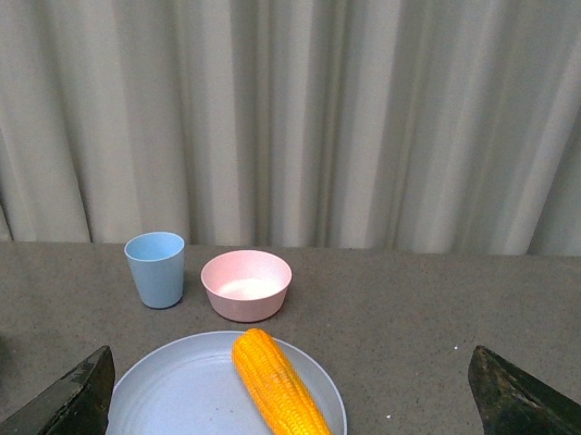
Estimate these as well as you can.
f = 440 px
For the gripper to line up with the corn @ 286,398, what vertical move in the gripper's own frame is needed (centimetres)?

Down by 23.0 centimetres

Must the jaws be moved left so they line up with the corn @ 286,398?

No

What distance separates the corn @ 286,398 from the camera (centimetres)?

38.5 centimetres

